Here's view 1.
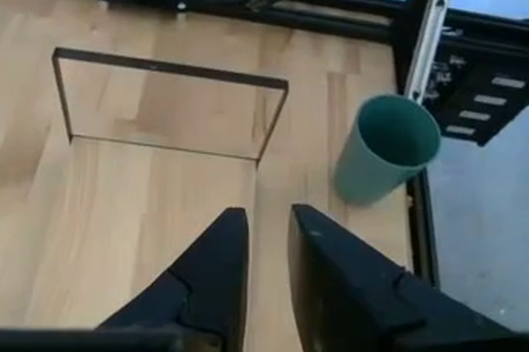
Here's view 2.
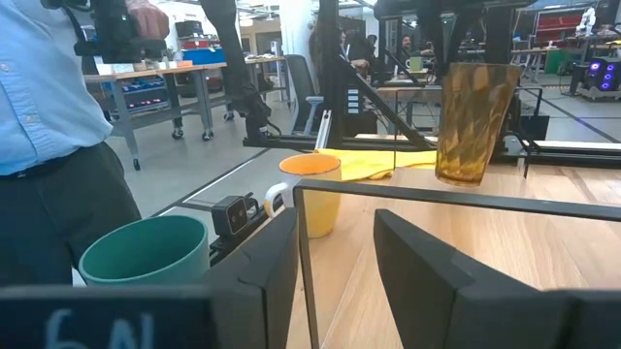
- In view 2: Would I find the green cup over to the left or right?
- Left.
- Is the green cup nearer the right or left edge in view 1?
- Right.
